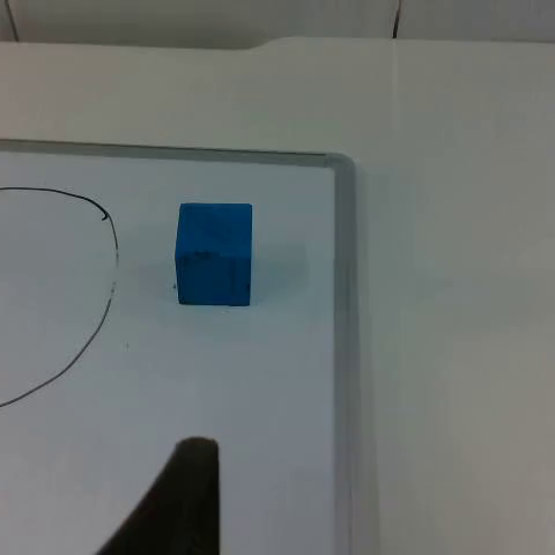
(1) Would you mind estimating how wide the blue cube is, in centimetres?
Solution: 4.8
